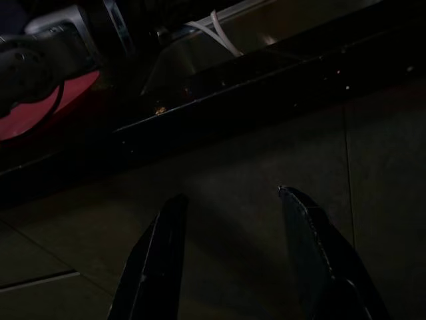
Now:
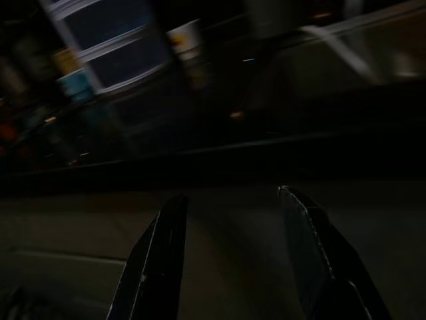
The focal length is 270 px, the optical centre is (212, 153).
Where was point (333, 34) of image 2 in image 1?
[206, 26]
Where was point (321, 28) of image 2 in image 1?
[197, 21]
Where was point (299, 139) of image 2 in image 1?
[160, 116]
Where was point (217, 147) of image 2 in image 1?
[98, 137]
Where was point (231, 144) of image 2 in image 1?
[109, 132]
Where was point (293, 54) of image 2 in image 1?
[178, 47]
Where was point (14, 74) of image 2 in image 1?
out of view
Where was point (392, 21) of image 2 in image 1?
[251, 10]
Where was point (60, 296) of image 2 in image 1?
out of view
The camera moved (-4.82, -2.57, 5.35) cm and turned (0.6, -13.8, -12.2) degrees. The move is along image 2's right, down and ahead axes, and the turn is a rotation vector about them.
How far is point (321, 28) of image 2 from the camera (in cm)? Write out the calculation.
In image 1: (197, 21)
Lens distortion: small
With the camera's turn undone = (197, 21) rotated by (-0.6, 13.8, 12.2) degrees = (291, 28)
Disparity in x = 291 - 321 = -30 px
Pixels from centre = 291 - 212 = 79 px
Depth = (focal length * move right - pixels from centre * move ahead) / disparity = (270 * (-4.82) - 79 * 5.35) / (-30) = (-1301.4 - 422.65) / (-30) = -1724.05 / (-30) = 57.5 cm
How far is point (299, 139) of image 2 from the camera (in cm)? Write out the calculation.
In image 1: (160, 116)
Lens distortion: small
With the camera's turn undone = (160, 116) rotated by (-0.6, 13.8, 12.2) degrees = (234, 116)
Disparity in x = 234 - 299 = -65 px
Pixels from centre = 234 - 212 = 22 px
Depth = (focal length * move right - pixels from centre * move ahead) / disparity = (270 * (-4.82) - 22 * 5.35) / (-65) = (-1301.4 - 117.7) / (-65) = -1419.1 / (-65) = 21.8 cm
